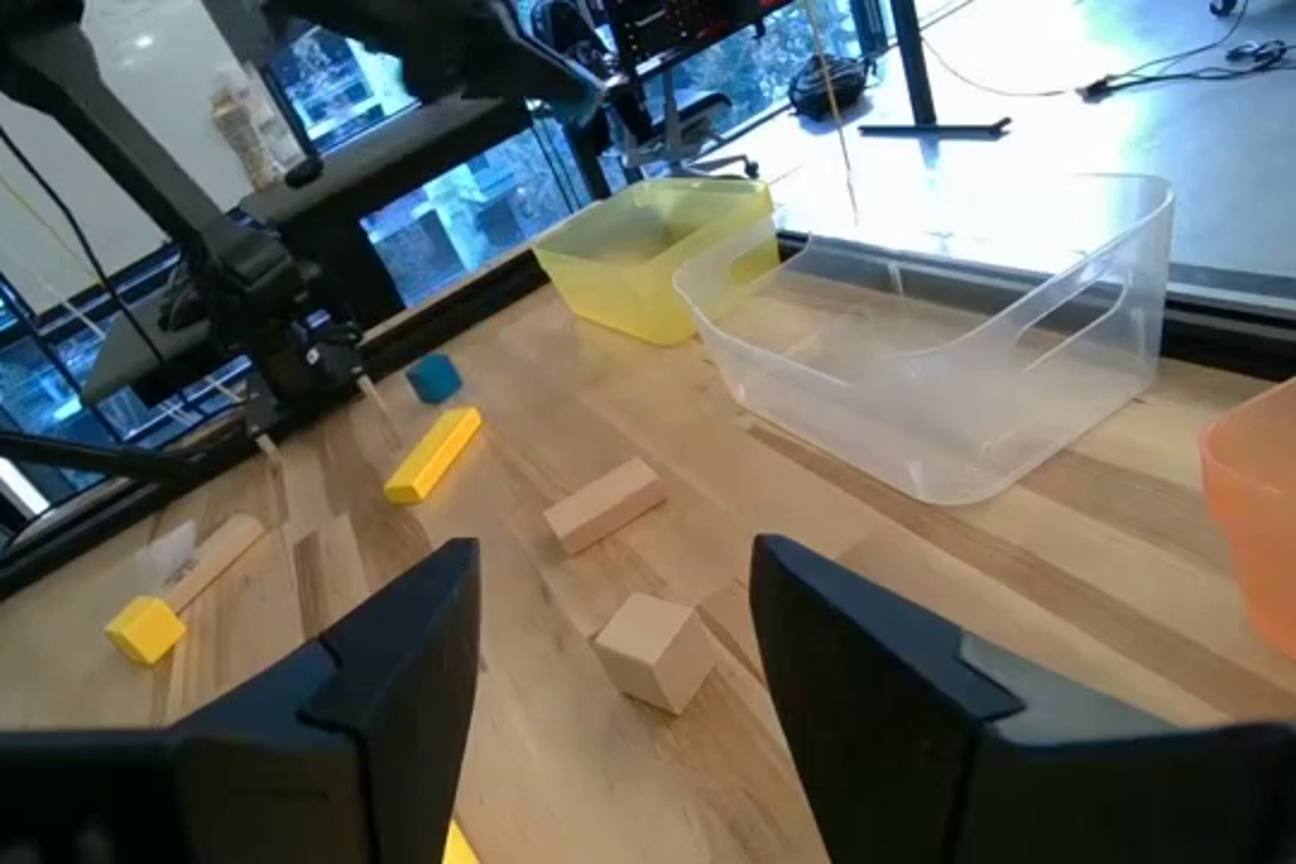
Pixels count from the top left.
width of the plain wooden cube located at (x=651, y=639) in scene: 4 cm
est. distance the plain wooden cube located at (x=651, y=639) to the orange bin located at (x=1254, y=440): 19 cm
